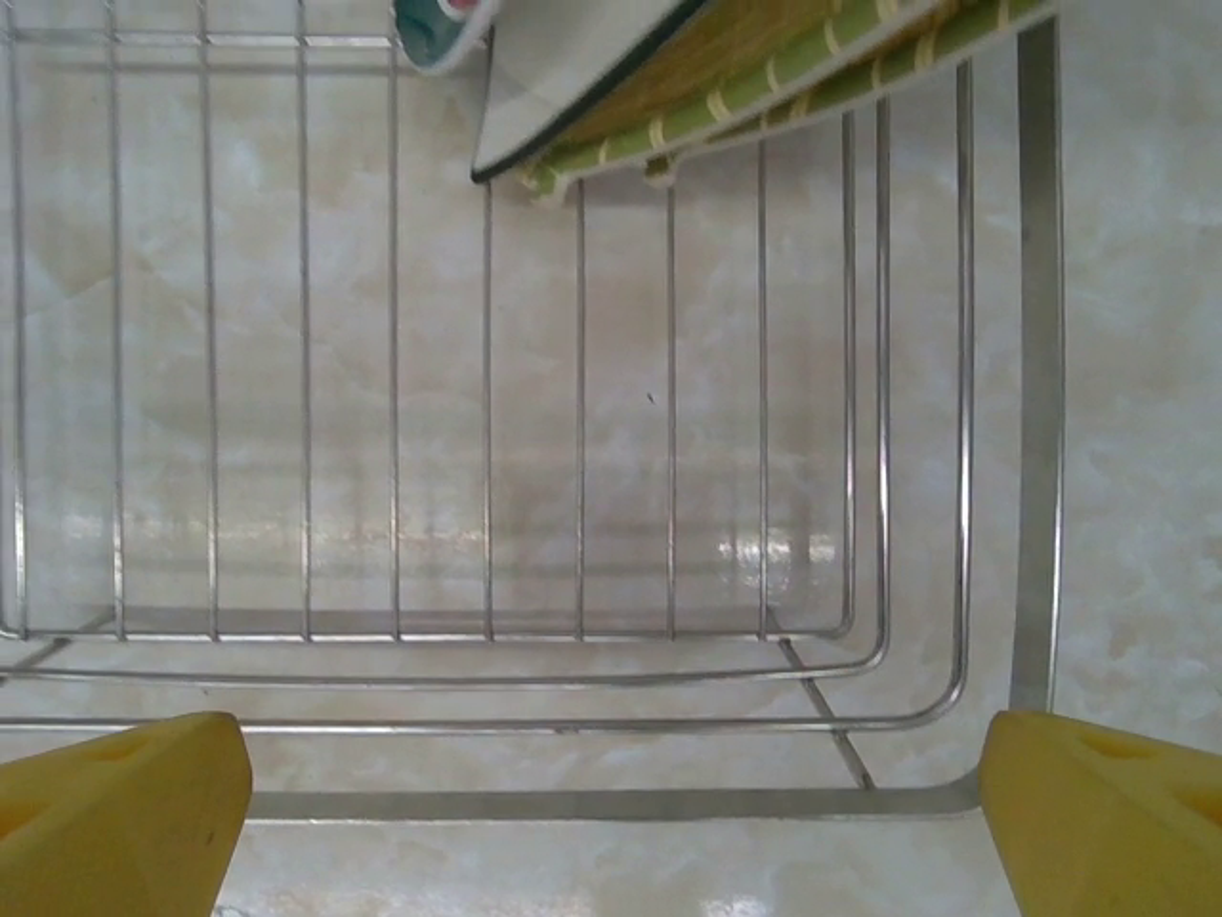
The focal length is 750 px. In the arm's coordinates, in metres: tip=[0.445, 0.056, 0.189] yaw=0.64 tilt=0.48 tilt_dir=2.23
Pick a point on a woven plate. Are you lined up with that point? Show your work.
Woven plate: at (802, 48)
Going straight down, the gripper lands at: (615, 579)
Gap right in the picture ≈ 0.039 m
Gap up in the picture ≈ 0.122 m
Picture right, in the arm's axes = (cos(yaw), sin(yaw)) = (cos(0.64), sin(0.64)) = (0.802, 0.597)
Picture up, in the arm's axes = (-sin(yaw), cos(yaw)) = (-0.597, 0.802)
Move = gap right × picture right + gap up × picture up = 0.039 × (0.802, 0.597) + 0.122 × (-0.597, 0.802) = (-0.042, 0.121) m
Target = tip + move = (0.445, 0.056) + (-0.042, 0.121) = (0.403, 0.177) m
Distance to move = √((-0.042)² + 0.121²) = 0.128 m
Lined up (within 0.02 m)? 0.128 ≥ 0.02, so no
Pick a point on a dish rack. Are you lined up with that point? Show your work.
Dish rack: at (573, 631)
Going straight down, the gripper lands at: (615, 579)
Gap right in the picture ≈ -0.016 m
Gap up in the picture ≈ -0.018 m
Picture right, in the arm's axes = (cos(yaw), sin(yaw)) = (cos(0.64), sin(0.64)) = (0.802, 0.597)
Picture up, in the arm's axes = (-sin(yaw), cos(yaw)) = (-0.597, 0.802)
Move = gap right × picture right + gap up × picture up = -0.016 × (0.802, 0.597) + (-0.018) × (-0.597, 0.802) = (-0.002, -0.024) m
Target = tip + move = (0.445, 0.056) + (-0.002, -0.024) = (0.443, 0.032) m
Distance to move = √((-0.002)² + (-0.024)²) = 0.024 m
Lined up (within 0.02 m)? 0.024 ≥ 0.02, so no
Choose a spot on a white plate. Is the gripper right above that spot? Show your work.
White plate: at (564, 77)
Going straight down, the gripper lands at: (615, 579)
Gap right in the picture ≈ -0.013 m
Gap up in the picture ≈ 0.137 m
Picture right, in the arm's axes = (cos(yaw), sin(yaw)) = (cos(0.64), sin(0.64)) = (0.802, 0.597)
Picture up, in the arm's axes = (-sin(yaw), cos(yaw)) = (-0.597, 0.802)
Move = gap right × picture right + gap up × picture up = -0.013 × (0.802, 0.597) + 0.137 × (-0.597, 0.802) = (-0.092, 0.102) m
Target = tip + move = (0.445, 0.056) + (-0.092, 0.102) = (0.353, 0.158) m
Distance to move = √((-0.092)² + 0.102²) = 0.137 m
Lined up (within 0.02 m)? 0.137 ≥ 0.02, so no
